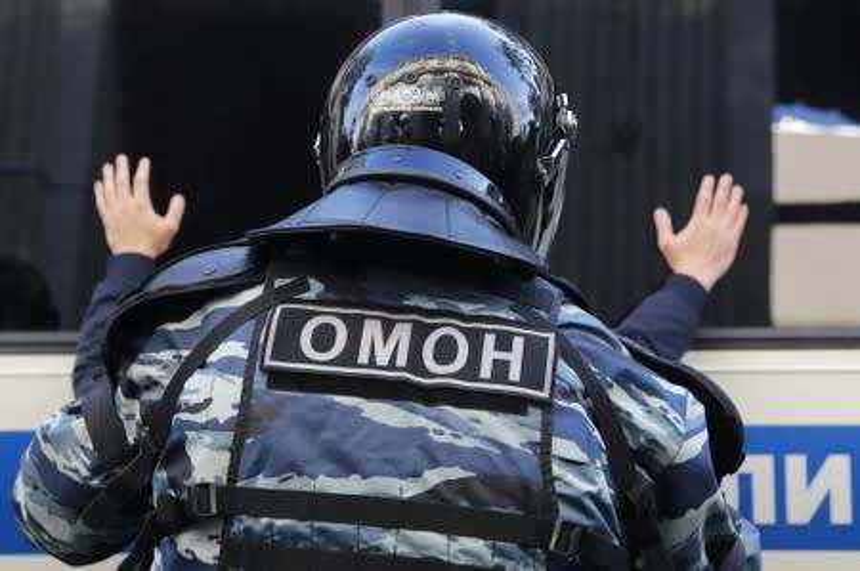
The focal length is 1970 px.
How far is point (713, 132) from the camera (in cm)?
313.6
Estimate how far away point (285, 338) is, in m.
1.974
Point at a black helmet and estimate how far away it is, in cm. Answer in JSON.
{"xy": [457, 113], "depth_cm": 209.4}
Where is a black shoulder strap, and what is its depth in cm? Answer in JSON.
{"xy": [167, 411], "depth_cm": 200.1}
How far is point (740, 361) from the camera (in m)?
3.084
